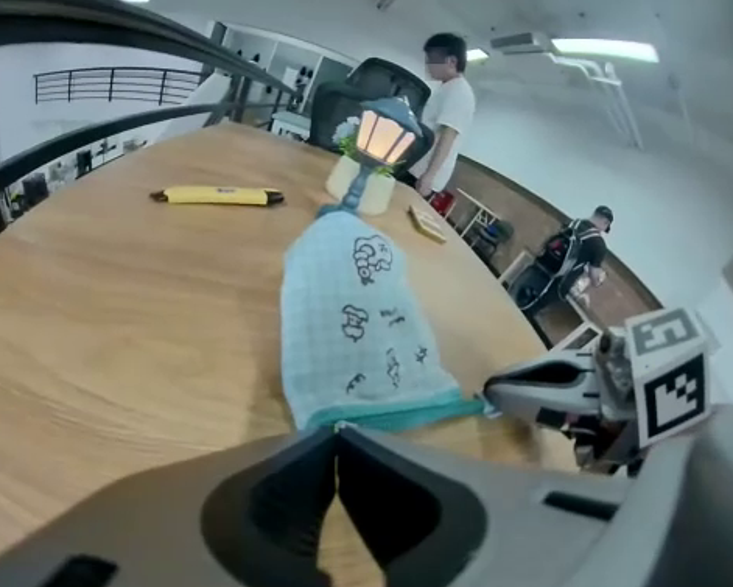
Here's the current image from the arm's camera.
What is the direct line distance between the pouch at <357, 326> and the surface at <389, 326>? -> 2.9 cm
Give me the direct distance from the surface at <497, 214> to the surface at <344, 371>. -> 463.9 cm
Does the camera see the pouch at <357, 326> from a shorter distance than the surface at <167, 383>? -> no
How far is the surface at <358, 276> from me, looking through this camera? -> 17.3 cm
The surface at <287, 204> or the surface at <497, 214>: which one is farther away from the camera? -> the surface at <497, 214>
